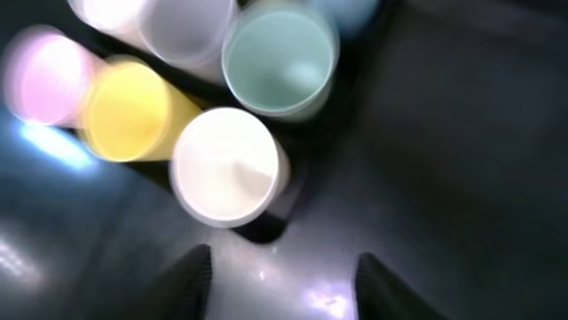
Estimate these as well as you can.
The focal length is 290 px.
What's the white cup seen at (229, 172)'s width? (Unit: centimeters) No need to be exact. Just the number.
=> 7
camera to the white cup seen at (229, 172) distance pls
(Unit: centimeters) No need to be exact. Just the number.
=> 20
